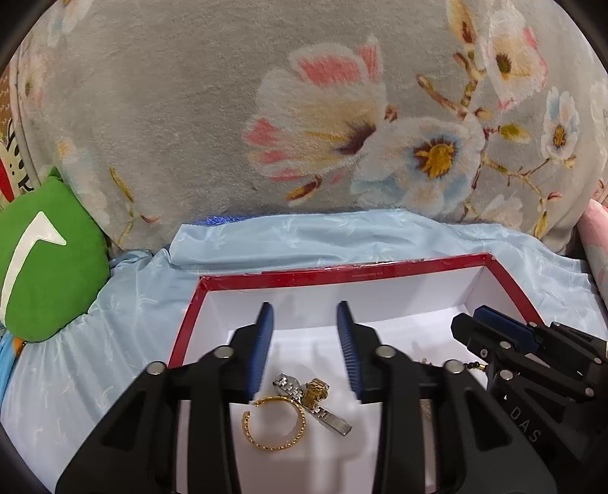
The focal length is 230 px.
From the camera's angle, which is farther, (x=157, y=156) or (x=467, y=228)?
(x=467, y=228)

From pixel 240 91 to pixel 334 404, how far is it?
1.127ft

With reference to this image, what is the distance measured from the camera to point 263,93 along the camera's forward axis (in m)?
0.22

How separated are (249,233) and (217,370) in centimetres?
27.6

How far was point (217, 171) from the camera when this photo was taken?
0.29 metres

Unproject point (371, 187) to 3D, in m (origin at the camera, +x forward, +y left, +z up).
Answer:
(0.319, -0.097, 0.086)

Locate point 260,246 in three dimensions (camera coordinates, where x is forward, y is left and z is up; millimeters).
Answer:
(322, 61, 1)

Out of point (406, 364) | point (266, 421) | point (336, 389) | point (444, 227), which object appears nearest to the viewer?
point (406, 364)

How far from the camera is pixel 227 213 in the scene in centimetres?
35.0

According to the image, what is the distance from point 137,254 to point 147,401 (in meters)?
0.43

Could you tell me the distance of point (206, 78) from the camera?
19.8cm

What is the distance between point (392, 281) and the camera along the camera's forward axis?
8.68 inches

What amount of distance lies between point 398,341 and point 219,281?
0.668 ft

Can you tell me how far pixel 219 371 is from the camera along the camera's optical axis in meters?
0.07

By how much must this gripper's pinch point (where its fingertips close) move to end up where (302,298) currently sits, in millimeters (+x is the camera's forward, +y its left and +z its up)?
(98, 1, -17)

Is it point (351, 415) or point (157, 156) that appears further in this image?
point (157, 156)

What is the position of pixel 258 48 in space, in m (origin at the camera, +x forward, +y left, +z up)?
(0.178, 0.049, 0.211)

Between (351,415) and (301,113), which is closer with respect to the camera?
(351,415)

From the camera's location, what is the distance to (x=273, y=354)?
23.4 cm

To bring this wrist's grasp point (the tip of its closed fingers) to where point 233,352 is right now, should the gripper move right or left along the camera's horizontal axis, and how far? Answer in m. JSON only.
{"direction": "left", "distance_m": 0.026}

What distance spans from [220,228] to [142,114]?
0.21m

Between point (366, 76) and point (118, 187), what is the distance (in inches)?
15.28

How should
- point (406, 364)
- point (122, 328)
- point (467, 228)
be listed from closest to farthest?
1. point (406, 364)
2. point (122, 328)
3. point (467, 228)

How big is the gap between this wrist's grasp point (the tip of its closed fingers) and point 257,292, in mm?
101

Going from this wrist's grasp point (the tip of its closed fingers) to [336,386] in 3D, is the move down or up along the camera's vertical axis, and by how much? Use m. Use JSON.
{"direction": "down", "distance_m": 0.103}

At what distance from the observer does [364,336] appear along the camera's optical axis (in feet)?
0.29

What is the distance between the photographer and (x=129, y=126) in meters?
0.22
